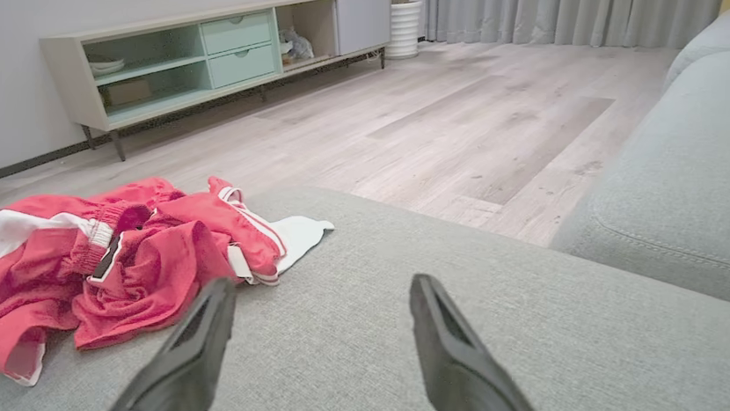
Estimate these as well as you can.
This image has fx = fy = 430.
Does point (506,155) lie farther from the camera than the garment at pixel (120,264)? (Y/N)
Y
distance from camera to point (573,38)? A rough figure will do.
About 343 centimeters from the camera.
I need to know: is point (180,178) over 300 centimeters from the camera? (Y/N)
N
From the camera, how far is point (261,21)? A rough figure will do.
It's 225 centimeters away.
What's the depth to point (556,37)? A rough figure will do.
350 centimeters or so.
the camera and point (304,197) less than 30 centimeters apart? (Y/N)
N
